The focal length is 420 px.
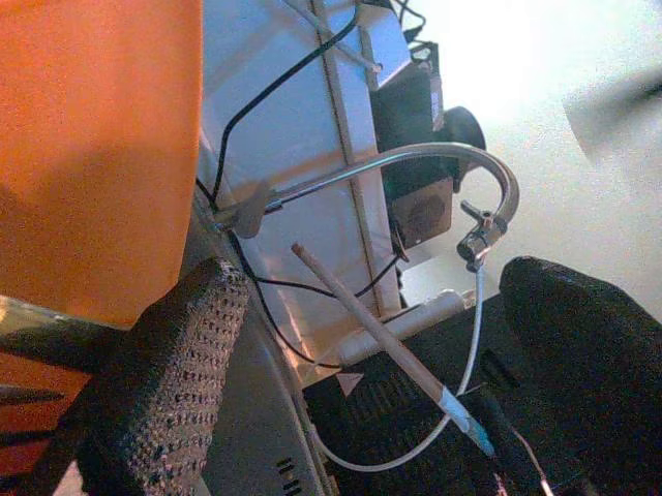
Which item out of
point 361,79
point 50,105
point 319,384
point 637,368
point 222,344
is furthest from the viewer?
point 319,384

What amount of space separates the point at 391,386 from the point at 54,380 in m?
0.60

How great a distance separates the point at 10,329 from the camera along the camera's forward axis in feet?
0.21

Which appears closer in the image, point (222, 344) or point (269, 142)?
point (222, 344)

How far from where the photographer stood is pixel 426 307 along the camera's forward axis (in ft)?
2.30

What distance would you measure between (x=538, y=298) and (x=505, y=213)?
0.35m

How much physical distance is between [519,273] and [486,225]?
338 millimetres

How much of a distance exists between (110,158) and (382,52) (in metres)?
0.40

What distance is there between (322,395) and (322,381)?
0.069 ft

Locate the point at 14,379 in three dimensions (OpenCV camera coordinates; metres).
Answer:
(-0.055, 0.023, 0.072)

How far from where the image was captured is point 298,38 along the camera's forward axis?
1.443 ft

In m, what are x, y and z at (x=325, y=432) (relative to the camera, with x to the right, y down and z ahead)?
(-0.010, 0.264, 0.595)

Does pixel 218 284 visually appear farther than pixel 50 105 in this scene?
No

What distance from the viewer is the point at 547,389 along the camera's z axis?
0.08 m

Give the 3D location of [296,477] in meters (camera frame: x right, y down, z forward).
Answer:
(-0.043, 0.276, 0.498)

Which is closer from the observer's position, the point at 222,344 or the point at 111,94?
the point at 222,344

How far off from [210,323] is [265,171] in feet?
1.55

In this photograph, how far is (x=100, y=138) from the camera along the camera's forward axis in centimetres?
14.8

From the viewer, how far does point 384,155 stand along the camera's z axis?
0.51 metres

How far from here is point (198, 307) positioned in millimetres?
76

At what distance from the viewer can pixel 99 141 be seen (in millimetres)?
148

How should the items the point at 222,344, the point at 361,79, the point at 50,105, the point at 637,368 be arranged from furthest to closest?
the point at 361,79, the point at 50,105, the point at 222,344, the point at 637,368

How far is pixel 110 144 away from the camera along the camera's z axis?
0.15m
